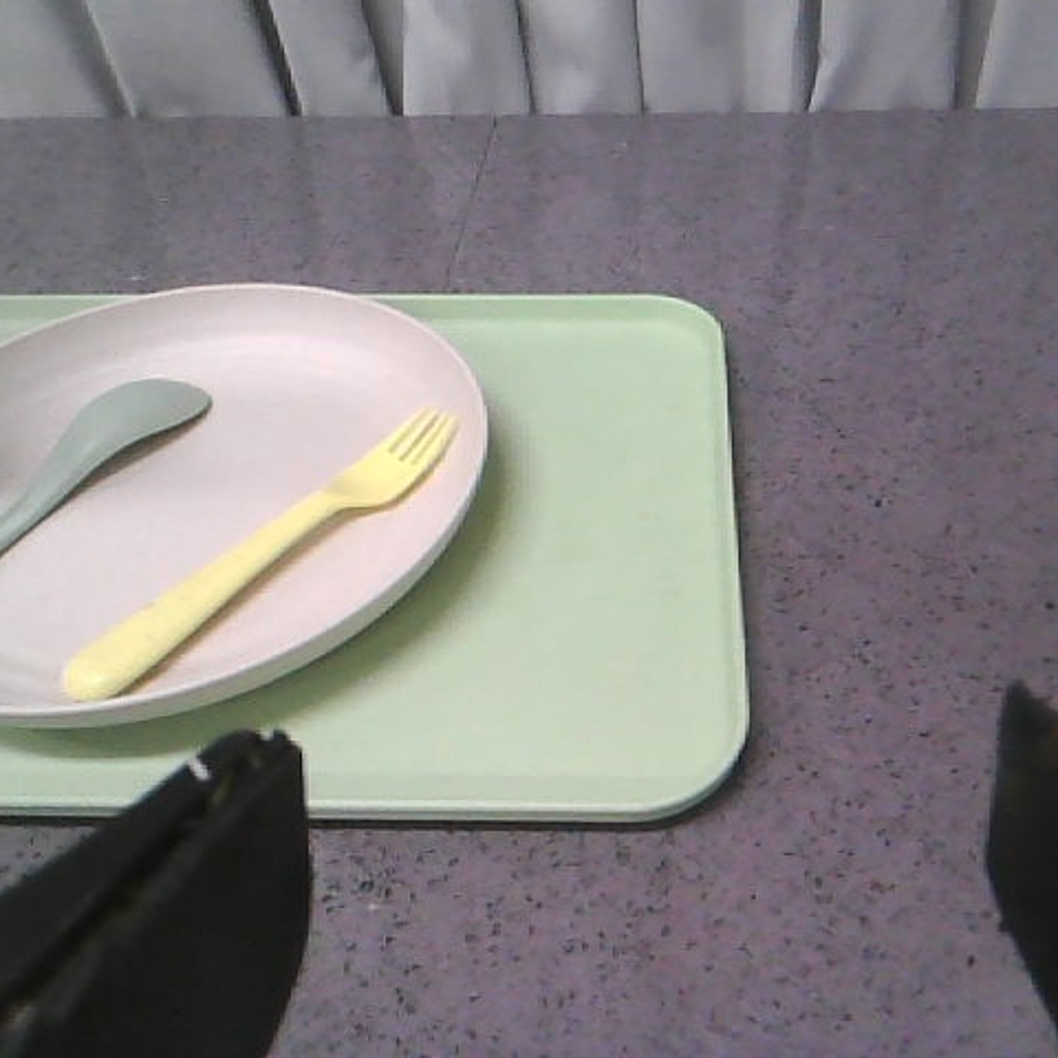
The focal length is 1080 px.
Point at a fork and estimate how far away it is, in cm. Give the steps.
Position in the image: (254, 563)
Edge pixels: (72, 693), (457, 421)
Apparent size = √((457 − 72)² + (693 − 421)²) = 471 px
Actual size ≈ 15.8 cm
Distance = focal length × actual size / apparent size = 1080 × 15.8 / 471 = 36.2 cm
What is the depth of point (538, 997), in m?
0.269
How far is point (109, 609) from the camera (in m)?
0.364
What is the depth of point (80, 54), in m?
0.670
